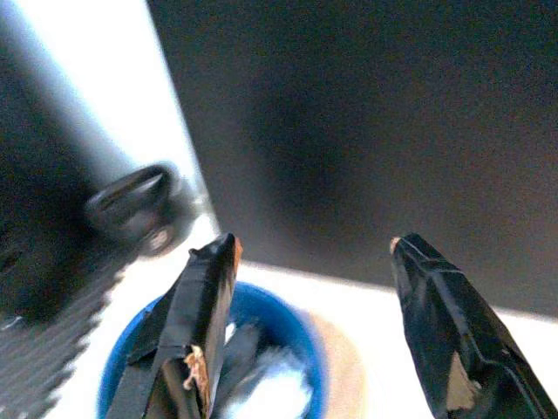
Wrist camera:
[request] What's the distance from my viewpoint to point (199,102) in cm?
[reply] 51.2
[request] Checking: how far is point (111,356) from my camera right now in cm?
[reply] 49.4
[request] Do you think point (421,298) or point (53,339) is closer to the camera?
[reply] point (421,298)
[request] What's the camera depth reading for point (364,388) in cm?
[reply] 69.6
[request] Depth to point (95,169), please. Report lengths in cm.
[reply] 91.8
